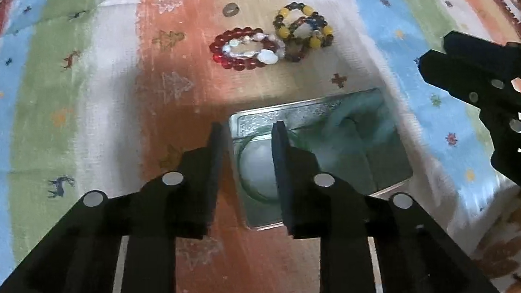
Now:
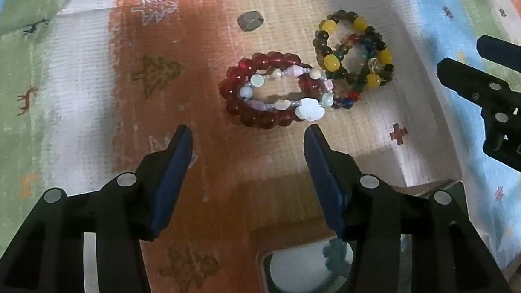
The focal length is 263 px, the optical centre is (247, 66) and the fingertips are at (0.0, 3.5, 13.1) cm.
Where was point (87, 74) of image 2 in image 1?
[120, 41]
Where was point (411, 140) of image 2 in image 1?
[350, 85]
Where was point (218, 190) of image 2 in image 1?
[206, 106]
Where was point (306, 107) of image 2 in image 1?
[265, 55]
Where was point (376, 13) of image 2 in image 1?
[321, 4]
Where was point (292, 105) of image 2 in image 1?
[255, 53]
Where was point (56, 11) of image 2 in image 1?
[96, 4]
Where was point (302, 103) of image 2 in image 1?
[262, 52]
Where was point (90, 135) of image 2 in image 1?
[119, 77]
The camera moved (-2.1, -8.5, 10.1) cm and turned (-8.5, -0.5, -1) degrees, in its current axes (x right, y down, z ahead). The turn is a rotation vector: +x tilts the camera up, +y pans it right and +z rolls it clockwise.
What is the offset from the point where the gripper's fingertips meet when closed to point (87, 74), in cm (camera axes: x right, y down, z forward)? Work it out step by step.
Match in image 1: (120, 41)
Lens distortion: too large to triangulate
Estimated depth ≈ 19.1 cm
Right of the camera ≈ -13.5 cm
Down from the camera ≈ 0.7 cm
Offset = (right, down, depth) − fingertips = (-13.5, 0.7, 19.1) − (0.0, 3.5, 13.1) = (-13.5, -2.8, 6.0) cm
Would closing now pinch that exact spot? no
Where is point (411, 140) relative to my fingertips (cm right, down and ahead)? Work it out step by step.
Match in image 1: (350, 85)
Lens distortion: too large to triangulate
Estimated depth ≈ 19.2 cm
Right of the camera ≈ 14.4 cm
Down from the camera ≈ 6.5 cm
Offset = (right, down, depth) − fingertips = (14.4, 6.5, 19.2) − (0.0, 3.5, 13.1) = (14.4, 3.0, 6.1) cm
Would closing now pinch that exact spot? no
